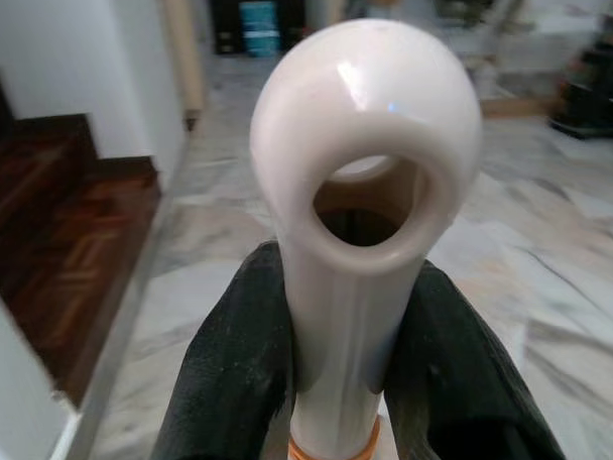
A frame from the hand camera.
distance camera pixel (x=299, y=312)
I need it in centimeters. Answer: 6.6 centimeters
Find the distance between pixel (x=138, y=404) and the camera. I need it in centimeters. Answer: 92.3 centimeters
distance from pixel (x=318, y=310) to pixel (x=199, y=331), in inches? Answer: 1.2 inches
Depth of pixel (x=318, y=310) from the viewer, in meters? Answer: 0.064 meters
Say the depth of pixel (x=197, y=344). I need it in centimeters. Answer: 6.7 centimeters
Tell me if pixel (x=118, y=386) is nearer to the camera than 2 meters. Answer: yes
